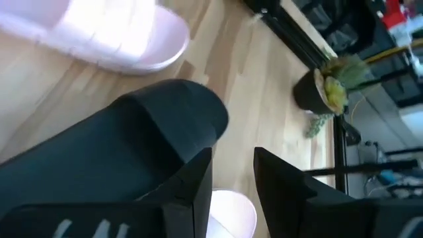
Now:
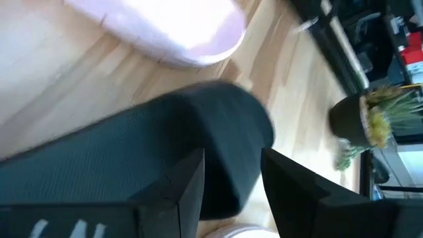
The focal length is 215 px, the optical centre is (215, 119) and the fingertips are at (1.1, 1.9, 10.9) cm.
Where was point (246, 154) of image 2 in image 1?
[195, 139]
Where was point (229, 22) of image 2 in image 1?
[174, 32]
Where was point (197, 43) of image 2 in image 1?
[148, 54]
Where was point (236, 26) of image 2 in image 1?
[180, 34]
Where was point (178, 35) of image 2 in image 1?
[131, 52]
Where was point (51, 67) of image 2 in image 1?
[37, 92]
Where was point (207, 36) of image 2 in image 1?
[156, 46]
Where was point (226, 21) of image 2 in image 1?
[171, 31]
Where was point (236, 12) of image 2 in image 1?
[179, 22]
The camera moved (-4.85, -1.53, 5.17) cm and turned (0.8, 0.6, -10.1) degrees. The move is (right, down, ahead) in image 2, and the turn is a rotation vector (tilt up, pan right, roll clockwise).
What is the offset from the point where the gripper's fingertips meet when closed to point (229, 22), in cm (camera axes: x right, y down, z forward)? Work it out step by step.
Same point in image 1: (174, 32)
Lens distortion: small
Without the rotation = (174, 32) rotated by (-0.8, -0.6, 10.1) degrees = (187, 29)
Disparity in x = 187 - 229 = -42 px
Pixels from centre = 187 - 215 = -28 px
Depth = (focal length * move right - pixels from centre * move ahead) / disparity = (215 * (-4.85) - (-28) * 5.17) / (-42) = (-1042.75 - (-144.76)) / (-42) = -897.99 / (-42) = 21.4 cm
Right of the camera = (x - centre x) * depth / focal length = (229 - 215) * 21.4 / 215 = 1.4 cm
Down from the camera = (y - centre y) * depth / focal length = (22 - 119) * 21.4 / 215 = -9.7 cm
From the fingertips = (right, down, depth) - fingertips = (1.4, -9.7, 21.4) - (1.1, 1.9, 10.9) = (0.3, -11.6, 10.5) cm
Is that point where the fingertips would close? no
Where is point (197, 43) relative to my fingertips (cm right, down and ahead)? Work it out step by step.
Same point in image 1: (148, 54)
Lens distortion: small
Without the rotation = (148, 54) rotated by (-0.8, -0.6, 10.1) degrees = (158, 46)
Disparity in x = 158 - 197 = -39 px
Pixels from centre = 158 - 215 = -57 px
Depth = (focal length * move right - pixels from centre * move ahead) / disparity = (215 * (-4.85) - (-57) * 5.17) / (-39) = (-1042.75 - (-294.69)) / (-39) = -748.06 / (-39) = 19.2 cm
Right of the camera = (x - centre x) * depth / focal length = (197 - 215) * 19.2 / 215 = -1.6 cm
Down from the camera = (y - centre y) * depth / focal length = (43 - 119) * 19.2 / 215 = -6.8 cm
From the fingertips = (right, down, depth) - fingertips = (-1.6, -6.8, 19.2) - (1.1, 1.9, 10.9) = (-2.7, -8.7, 8.3) cm
Is that point where the fingertips would close? no
